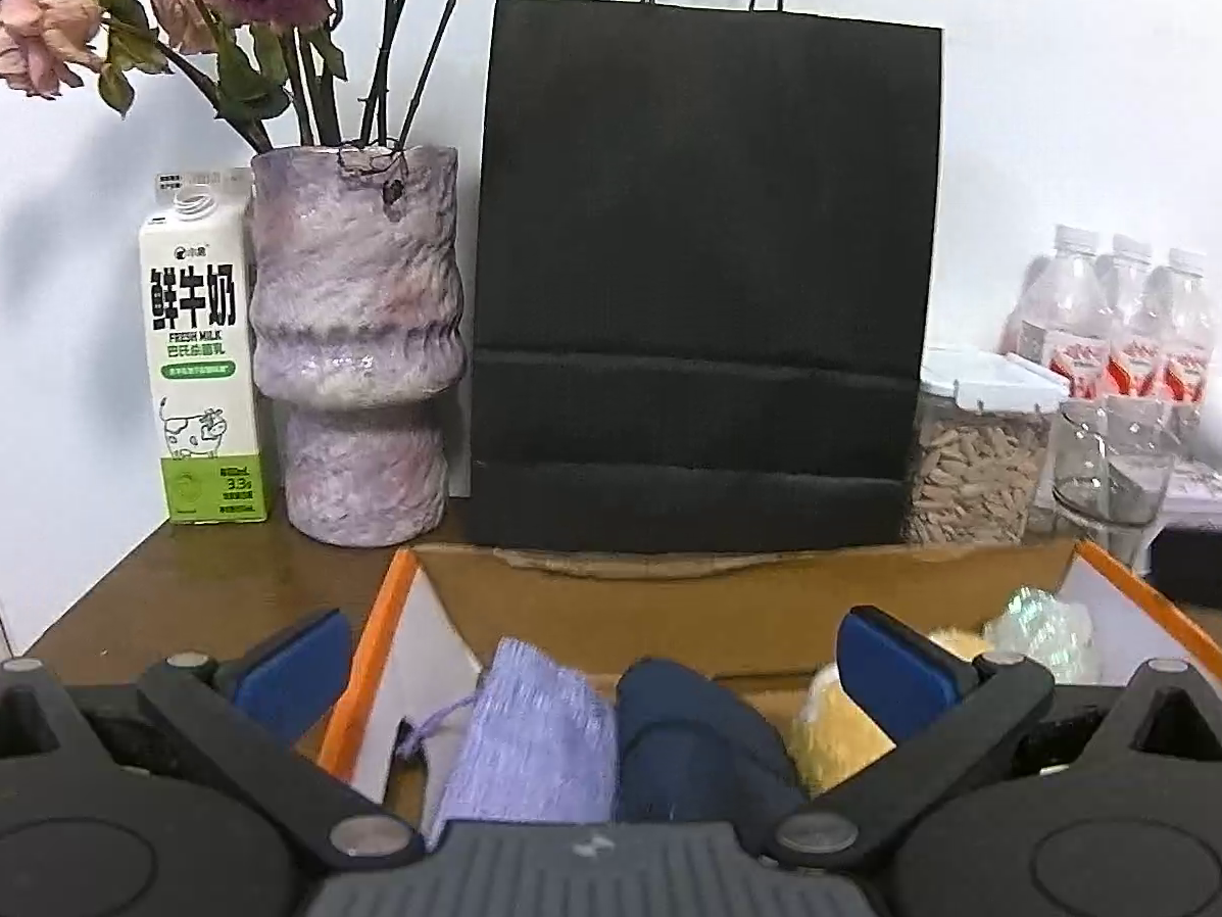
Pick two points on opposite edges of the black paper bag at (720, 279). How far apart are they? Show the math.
Real size ≈ 25.3 cm
Endpoints: (475, 263), (928, 293)
Apparent size = √((928 - 475)² + (293 - 263)²) = 454 px
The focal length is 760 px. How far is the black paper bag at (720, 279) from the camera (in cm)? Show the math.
Distance = focal length · real size / apparent size = 760 · 25.3 / 454 = 42.4 cm
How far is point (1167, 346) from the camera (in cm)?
47.4
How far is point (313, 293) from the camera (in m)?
0.40
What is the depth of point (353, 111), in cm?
38.5
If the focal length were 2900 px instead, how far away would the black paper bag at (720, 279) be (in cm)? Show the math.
Distance = focal length · real size / apparent size = 2900 · 25.3 / 454 = 161.6 cm
